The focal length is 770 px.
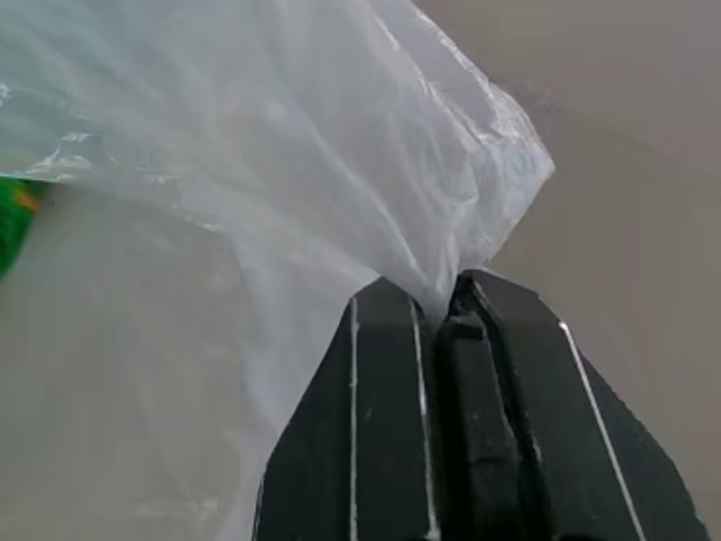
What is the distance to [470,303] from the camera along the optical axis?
85 mm

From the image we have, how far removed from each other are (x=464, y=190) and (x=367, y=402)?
4.4 cm

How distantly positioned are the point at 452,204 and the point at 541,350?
0.032 m

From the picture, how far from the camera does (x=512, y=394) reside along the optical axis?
6.8 centimetres

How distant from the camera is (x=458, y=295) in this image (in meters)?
0.088

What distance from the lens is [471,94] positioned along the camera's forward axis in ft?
0.369

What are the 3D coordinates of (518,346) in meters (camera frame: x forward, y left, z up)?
(0.073, -0.015, -0.007)

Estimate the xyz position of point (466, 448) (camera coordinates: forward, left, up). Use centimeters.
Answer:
(6.5, -0.9, -1.5)

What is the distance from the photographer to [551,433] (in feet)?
0.209

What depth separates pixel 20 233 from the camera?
178 mm

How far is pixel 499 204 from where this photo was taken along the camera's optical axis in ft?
0.335

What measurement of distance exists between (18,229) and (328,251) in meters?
0.101

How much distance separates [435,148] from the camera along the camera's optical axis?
10.5 cm

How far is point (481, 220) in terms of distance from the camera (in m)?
0.100

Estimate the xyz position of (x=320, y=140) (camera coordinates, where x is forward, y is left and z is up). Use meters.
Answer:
(0.114, 0.006, 0.019)
